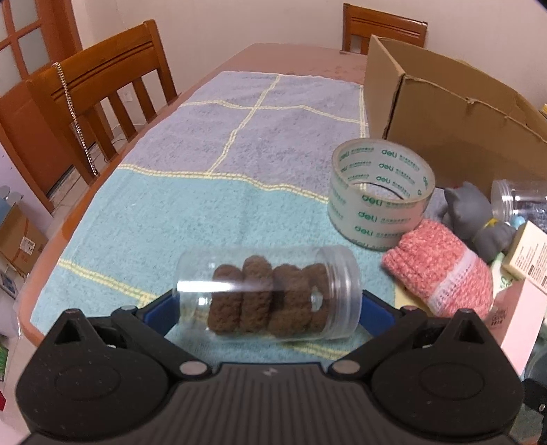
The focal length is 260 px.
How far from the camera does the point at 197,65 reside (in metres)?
1.205

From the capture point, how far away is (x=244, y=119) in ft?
1.008

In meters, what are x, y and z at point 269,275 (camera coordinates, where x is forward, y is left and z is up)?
(0.121, 0.002, -0.025)

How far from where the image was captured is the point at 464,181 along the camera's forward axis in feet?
0.699

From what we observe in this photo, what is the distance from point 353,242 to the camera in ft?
0.627

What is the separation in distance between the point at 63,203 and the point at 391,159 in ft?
5.856

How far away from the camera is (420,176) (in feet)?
0.612

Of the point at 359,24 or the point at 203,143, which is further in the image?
the point at 359,24

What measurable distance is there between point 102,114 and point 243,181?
1866 mm

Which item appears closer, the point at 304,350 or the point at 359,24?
the point at 304,350

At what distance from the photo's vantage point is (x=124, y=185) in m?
0.234

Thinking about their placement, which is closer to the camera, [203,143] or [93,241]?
[93,241]

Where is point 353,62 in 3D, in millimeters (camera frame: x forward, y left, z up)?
(508, -187, 377)

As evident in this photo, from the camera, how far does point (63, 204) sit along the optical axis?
125.5 cm

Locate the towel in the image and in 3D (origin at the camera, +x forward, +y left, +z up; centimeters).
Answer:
(202,190), at (22.7, 6.3, 2.9)

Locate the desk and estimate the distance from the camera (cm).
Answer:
[301,55], 52.3 cm

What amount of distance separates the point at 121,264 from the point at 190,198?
83mm

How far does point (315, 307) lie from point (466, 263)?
0.372 ft

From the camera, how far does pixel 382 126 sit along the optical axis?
217 mm
